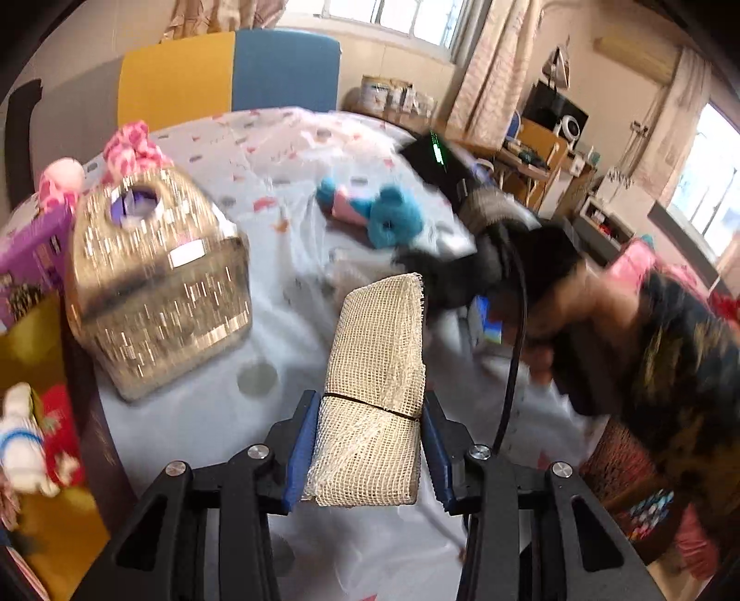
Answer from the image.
Along the camera's viewing axis, the spot at pixel 529,201 is one hundred seventy-four centimetres out.
Along the camera's viewing axis, the spot at pixel 376,260 is thirty-two centimetres out.
Along the camera's viewing axis, the spot at pixel 175,367 is sixteen centimetres out.
